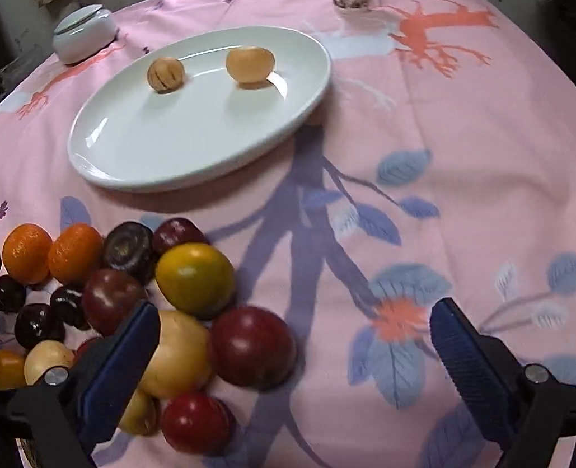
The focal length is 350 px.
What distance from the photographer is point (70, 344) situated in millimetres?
183

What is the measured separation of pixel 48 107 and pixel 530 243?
1.958 ft

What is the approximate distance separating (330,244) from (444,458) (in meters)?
0.13

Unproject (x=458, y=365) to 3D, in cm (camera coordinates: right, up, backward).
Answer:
(5.0, -4.0, -8.8)

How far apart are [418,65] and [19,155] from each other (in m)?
0.49

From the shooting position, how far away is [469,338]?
8.3cm

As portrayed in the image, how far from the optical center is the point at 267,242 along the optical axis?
0.682 feet

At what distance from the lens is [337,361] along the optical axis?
0.16 meters

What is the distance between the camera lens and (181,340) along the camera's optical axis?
0.497ft

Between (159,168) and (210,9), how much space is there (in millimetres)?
426

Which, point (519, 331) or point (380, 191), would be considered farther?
point (380, 191)

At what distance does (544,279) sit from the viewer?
0.15 m

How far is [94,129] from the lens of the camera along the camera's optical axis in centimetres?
29.9

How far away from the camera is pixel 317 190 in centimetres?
22.4

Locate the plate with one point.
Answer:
[123, 172]

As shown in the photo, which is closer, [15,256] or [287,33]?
[15,256]

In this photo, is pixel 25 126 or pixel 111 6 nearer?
pixel 25 126

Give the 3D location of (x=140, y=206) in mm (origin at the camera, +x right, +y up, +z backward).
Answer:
(-112, 19, -243)
